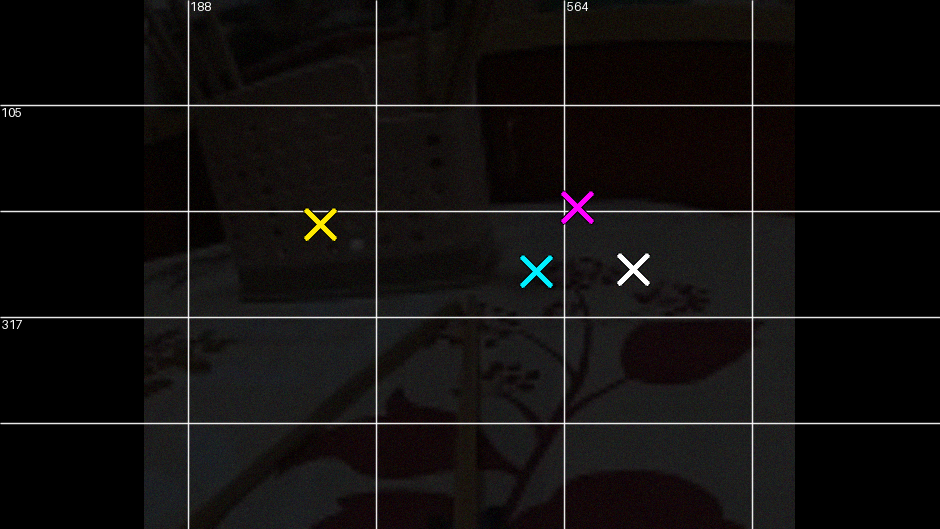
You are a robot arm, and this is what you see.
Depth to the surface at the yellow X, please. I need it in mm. Roughly 348 mm
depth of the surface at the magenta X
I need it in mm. Roughly 531 mm
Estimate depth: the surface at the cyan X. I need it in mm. Roughly 352 mm
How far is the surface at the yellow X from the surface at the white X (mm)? Roughly 193 mm
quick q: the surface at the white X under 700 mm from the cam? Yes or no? Yes
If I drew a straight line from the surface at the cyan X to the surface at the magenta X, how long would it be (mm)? Roughly 197 mm
